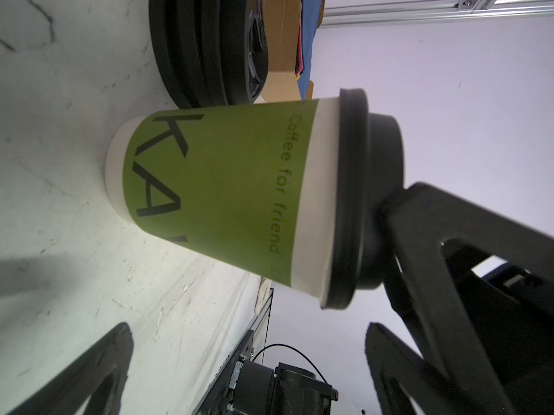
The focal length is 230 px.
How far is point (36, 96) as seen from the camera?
2.92 inches

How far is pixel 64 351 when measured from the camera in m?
0.10

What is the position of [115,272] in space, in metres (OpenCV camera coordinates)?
(-0.089, 0.034, 0.120)

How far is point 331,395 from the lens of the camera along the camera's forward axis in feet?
1.05

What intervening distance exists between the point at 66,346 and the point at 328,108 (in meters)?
0.15

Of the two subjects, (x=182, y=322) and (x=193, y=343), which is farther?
(x=193, y=343)

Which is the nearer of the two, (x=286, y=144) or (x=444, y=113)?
(x=286, y=144)

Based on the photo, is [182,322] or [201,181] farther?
[182,322]

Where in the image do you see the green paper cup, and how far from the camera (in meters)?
(221, 187), 0.085 meters

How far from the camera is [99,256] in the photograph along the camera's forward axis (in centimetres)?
10.8

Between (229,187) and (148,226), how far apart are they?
0.166 feet

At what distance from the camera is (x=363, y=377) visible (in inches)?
27.26

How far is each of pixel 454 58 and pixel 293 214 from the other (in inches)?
30.19

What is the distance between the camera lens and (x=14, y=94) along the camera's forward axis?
2.69 inches

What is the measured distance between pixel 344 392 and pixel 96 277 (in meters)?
0.81

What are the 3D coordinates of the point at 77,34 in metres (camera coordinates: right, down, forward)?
(-0.080, -0.065, 0.085)

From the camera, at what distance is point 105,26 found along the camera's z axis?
0.312ft

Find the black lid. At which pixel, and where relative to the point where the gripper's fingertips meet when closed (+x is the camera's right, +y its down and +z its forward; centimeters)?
[372,201], offset (3.9, -5.1, -1.8)

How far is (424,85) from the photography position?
0.63 metres
